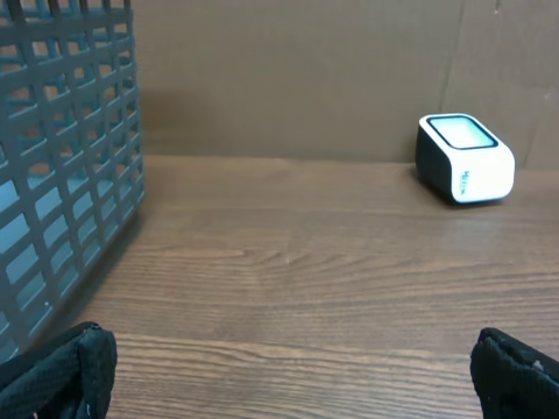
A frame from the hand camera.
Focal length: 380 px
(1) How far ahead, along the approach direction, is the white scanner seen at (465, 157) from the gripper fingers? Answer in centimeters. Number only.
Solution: 37.1
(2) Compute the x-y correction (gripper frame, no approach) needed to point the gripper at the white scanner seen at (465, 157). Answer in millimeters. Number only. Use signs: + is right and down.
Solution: [+212, +72]
